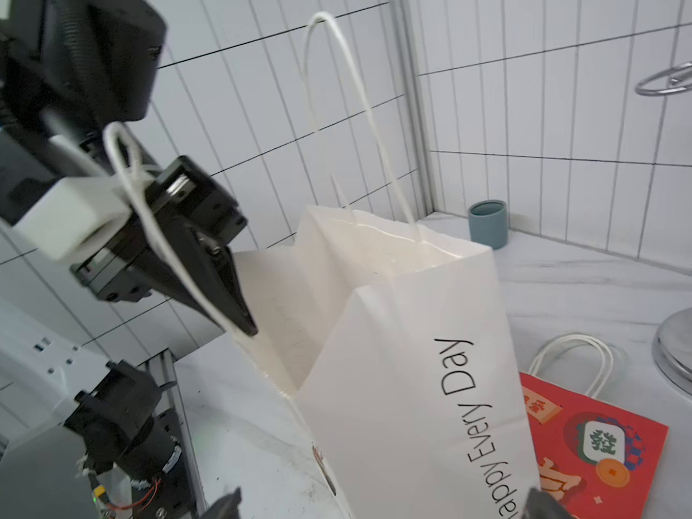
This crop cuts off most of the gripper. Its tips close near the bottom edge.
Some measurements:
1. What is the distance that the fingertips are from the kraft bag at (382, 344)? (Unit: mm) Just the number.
89
